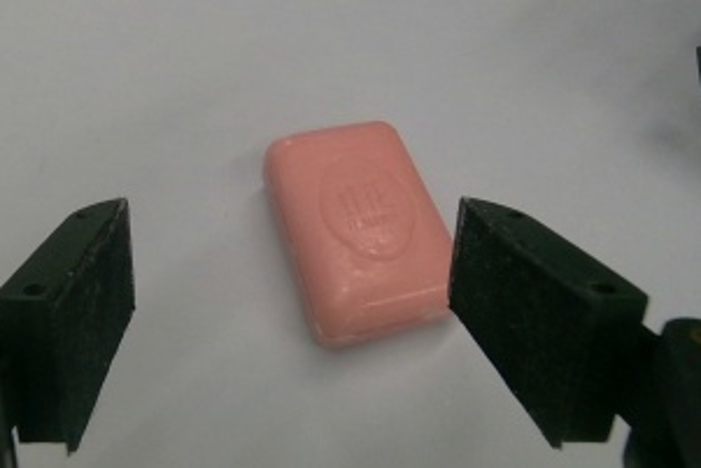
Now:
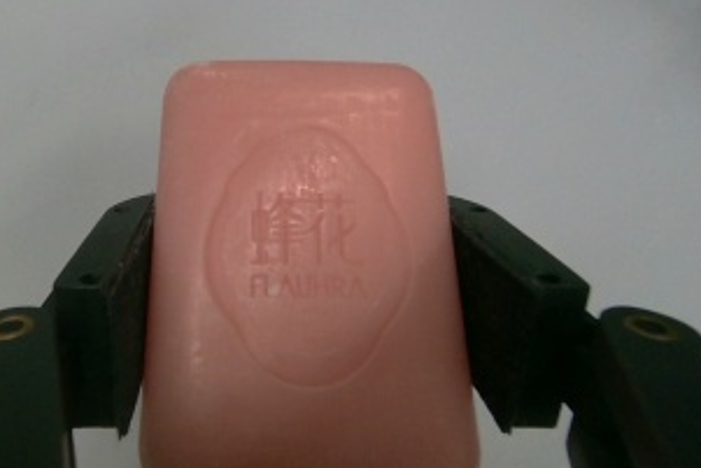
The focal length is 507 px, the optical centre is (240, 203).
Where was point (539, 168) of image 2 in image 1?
hidden
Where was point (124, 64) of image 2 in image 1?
[125, 137]
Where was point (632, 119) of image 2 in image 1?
[577, 190]
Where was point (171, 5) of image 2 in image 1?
[168, 88]
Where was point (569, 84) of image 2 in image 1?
[520, 158]
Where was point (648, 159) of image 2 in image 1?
[593, 225]
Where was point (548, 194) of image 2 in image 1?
hidden
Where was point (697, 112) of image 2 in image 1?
[635, 184]
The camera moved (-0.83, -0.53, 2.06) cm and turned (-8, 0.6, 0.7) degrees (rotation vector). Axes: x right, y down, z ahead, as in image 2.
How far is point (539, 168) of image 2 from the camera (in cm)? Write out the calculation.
Match in image 1: hidden, so can't triangulate
Depth by eye ~ 18.1 cm
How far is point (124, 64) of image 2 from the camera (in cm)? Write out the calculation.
Match in image 1: (125, 137)
Lens distortion: small
With the camera's turn undone = (125, 137) rotated by (8, -0.6, -0.7) degrees = (115, 64)
Shift in x = 115 - 124 = -9 px, too small to triangulate
Depth by eye ~ 19.3 cm
